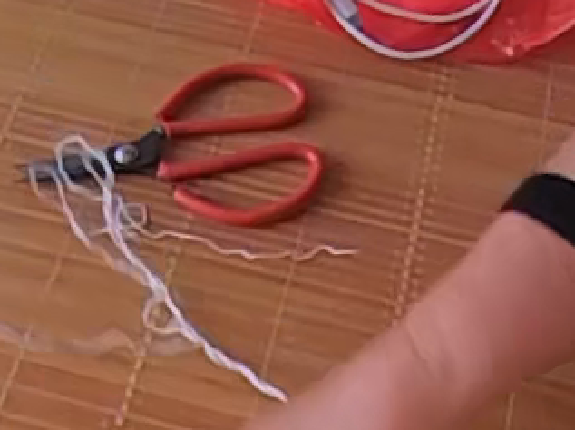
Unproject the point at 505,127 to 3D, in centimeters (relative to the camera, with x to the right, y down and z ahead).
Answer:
(12.0, -4.8, 55.3)

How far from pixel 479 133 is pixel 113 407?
241mm

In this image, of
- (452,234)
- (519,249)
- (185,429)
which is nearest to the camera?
(519,249)

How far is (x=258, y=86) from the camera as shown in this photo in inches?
21.87

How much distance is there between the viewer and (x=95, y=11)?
0.577 meters

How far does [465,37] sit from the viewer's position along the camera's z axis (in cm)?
57.3

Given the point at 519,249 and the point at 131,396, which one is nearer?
the point at 519,249

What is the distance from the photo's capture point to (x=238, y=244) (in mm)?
513

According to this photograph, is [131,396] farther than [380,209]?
No

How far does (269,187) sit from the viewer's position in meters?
0.531

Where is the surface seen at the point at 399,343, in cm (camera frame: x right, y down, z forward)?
(4.0, 4.5, 36.1)

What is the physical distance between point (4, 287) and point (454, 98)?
260mm

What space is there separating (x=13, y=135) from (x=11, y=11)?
0.086m

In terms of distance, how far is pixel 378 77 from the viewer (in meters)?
0.564

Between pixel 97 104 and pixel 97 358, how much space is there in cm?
14.7

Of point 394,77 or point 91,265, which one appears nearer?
point 91,265

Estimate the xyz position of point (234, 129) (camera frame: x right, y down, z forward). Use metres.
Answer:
(-0.028, -0.046, 0.545)

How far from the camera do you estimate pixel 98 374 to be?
0.482 m

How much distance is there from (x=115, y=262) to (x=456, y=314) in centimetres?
20.6

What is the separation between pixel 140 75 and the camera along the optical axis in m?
0.564

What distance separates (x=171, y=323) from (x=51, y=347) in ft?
0.187

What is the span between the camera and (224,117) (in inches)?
21.54

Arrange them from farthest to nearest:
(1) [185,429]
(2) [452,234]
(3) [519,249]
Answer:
(2) [452,234] → (1) [185,429] → (3) [519,249]
